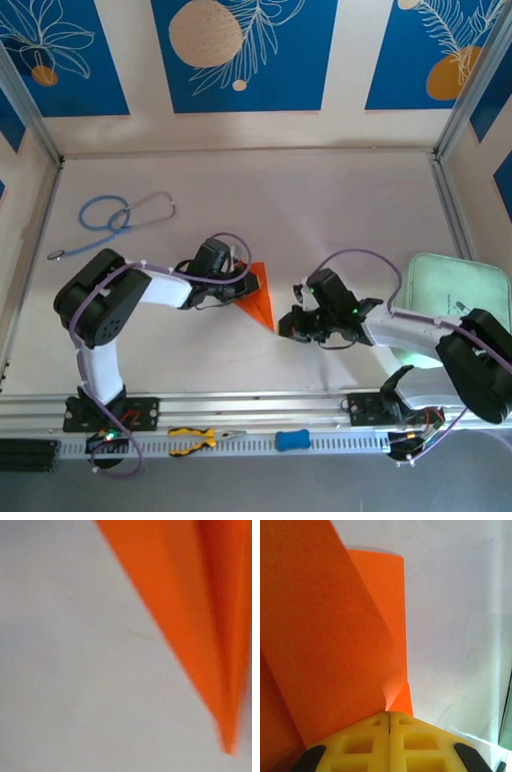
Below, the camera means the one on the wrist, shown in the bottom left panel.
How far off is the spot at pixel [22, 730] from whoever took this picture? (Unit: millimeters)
215
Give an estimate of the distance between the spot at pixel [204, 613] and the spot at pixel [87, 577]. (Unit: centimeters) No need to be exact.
5
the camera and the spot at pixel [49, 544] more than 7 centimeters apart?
Yes.
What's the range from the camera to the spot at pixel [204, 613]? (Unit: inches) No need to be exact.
4
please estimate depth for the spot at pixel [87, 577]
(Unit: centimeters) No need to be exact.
15
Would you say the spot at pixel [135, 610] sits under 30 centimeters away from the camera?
Yes.
